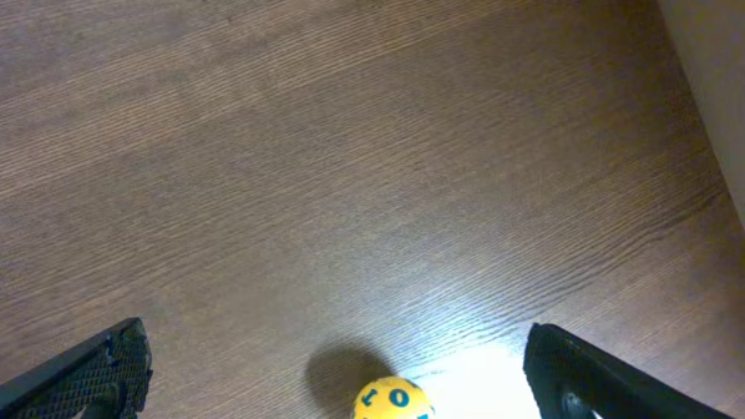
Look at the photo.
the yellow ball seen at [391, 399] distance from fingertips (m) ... 0.22
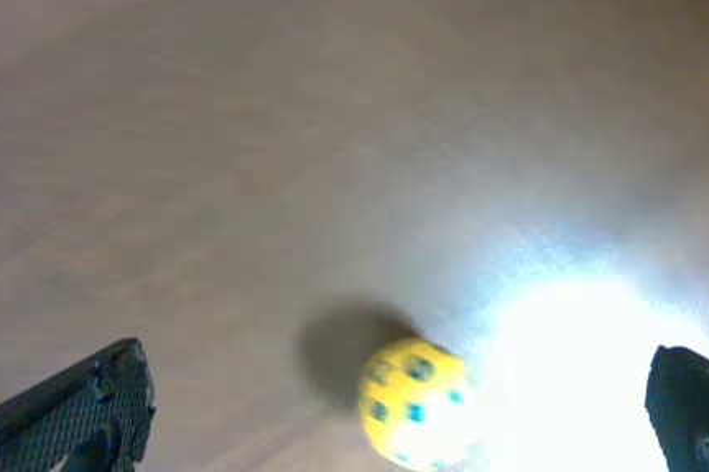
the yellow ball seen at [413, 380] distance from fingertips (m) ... 0.19
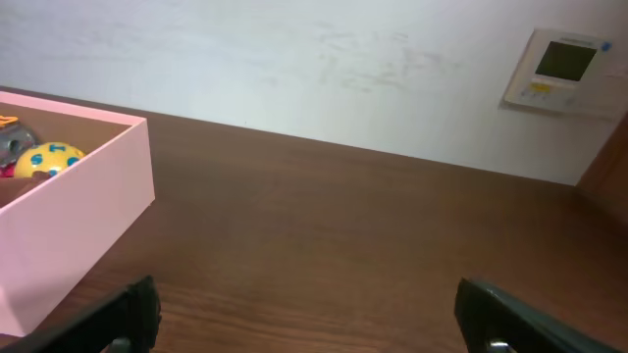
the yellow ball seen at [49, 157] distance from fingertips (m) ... 0.34
